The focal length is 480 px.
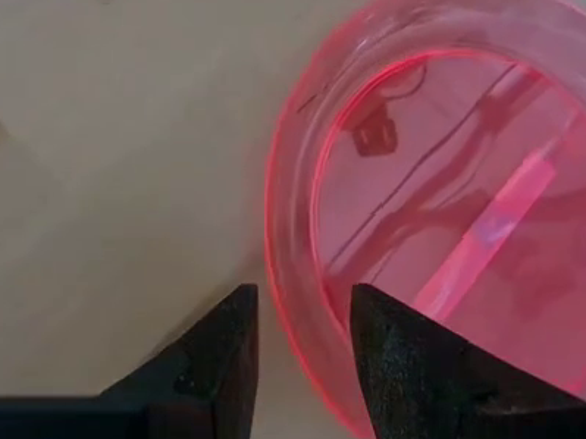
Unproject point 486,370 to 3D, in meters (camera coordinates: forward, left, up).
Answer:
(0.066, -0.026, -0.021)

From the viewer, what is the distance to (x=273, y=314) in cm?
13.7

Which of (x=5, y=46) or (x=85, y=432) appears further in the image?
(x=5, y=46)

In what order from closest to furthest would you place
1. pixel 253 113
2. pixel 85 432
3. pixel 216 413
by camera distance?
pixel 85 432, pixel 216 413, pixel 253 113

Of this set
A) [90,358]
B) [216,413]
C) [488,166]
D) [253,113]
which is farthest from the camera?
[488,166]

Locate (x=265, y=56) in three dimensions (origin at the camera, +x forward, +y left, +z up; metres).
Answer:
(0.146, 0.009, 0.050)

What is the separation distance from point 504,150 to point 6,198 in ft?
0.509

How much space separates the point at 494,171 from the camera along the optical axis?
16.4 cm

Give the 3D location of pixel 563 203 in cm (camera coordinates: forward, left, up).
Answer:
(17.0, -9.4, 0.6)

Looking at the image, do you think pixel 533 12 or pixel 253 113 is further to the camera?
pixel 533 12

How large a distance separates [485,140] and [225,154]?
0.291 feet

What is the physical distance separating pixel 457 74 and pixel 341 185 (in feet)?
0.193

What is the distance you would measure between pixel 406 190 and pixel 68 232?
3.98 inches

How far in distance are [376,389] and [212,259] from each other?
6.3 centimetres

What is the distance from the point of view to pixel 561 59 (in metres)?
0.179

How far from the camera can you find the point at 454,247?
15.6 cm

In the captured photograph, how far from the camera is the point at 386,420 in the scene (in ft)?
0.276

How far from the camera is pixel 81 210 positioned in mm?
125

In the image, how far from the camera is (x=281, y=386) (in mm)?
136

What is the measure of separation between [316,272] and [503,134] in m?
0.083

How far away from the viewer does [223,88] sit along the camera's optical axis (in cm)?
14.1

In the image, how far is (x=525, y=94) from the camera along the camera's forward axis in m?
0.171
